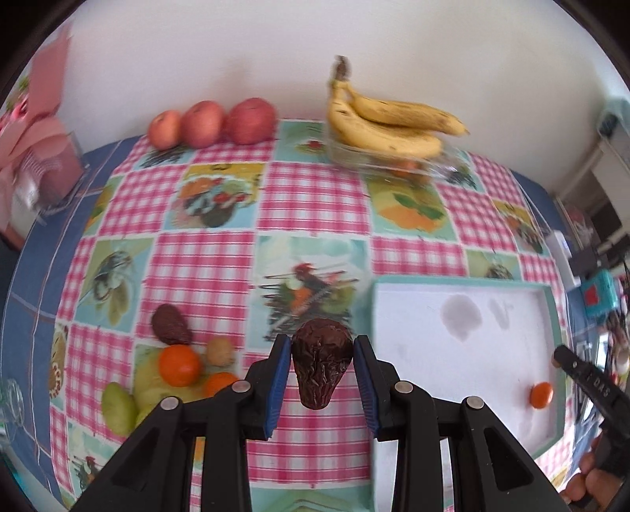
Pixel (413, 357) sits 21.0 cm from the camera.
In the comparison between pixel (131, 259) and pixel (363, 169), the closer to the camera is pixel (131, 259).
The z-distance from the camera to pixel (117, 340) is 18.6 cm.
In camera coordinates, pixel (398, 83) has a depth of 29.0 cm.
Between pixel (360, 419) and pixel (473, 190), the one more in the foreground is pixel (360, 419).
The real-world distance between pixel (363, 169) and pixel (131, 259) is approximately 32.4 cm.
